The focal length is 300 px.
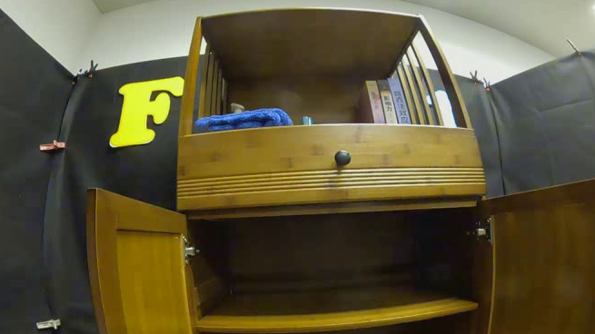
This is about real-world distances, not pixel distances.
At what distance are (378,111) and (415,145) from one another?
1.050 ft

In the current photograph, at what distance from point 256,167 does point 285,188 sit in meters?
0.07

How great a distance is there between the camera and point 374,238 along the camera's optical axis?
0.81 meters

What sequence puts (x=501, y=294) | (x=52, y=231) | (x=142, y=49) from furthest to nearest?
(x=142, y=49) → (x=52, y=231) → (x=501, y=294)

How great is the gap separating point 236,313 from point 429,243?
0.54 meters

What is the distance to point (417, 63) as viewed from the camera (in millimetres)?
767

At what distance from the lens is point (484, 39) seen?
4.657ft

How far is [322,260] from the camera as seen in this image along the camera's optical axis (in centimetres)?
79.4

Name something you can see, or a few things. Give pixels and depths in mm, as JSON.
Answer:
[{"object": "dark round knob", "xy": [343, 158], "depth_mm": 479}, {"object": "blue cloth", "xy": [242, 121], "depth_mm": 579}]

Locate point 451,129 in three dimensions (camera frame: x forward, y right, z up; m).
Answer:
(0.515, 0.302, 0.097)

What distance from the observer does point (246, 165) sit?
1.632 feet

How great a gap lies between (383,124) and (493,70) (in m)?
1.40

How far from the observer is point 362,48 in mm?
834

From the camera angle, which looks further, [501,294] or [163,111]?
[163,111]

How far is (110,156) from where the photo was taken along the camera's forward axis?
0.91 meters

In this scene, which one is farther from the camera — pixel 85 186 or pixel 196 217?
pixel 85 186

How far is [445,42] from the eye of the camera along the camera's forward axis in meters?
1.38

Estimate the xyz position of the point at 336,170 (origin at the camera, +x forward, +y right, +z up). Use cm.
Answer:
(49.3, 6.6, -0.5)
